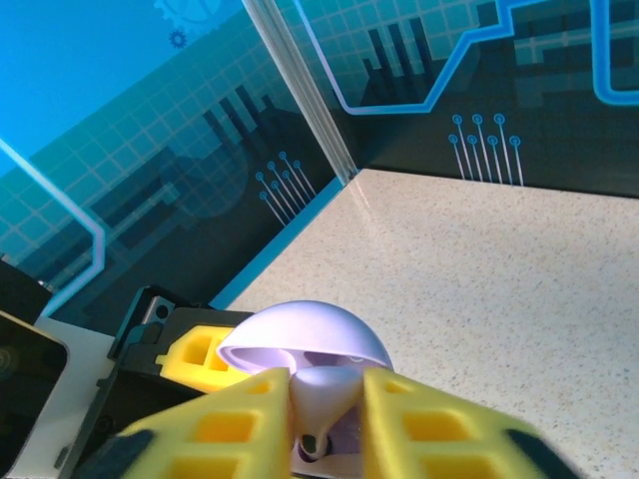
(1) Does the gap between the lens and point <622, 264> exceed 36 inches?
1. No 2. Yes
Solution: 1.
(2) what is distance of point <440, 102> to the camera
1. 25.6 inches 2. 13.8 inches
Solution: 1.
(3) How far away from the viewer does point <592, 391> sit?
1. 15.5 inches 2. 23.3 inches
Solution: 1.
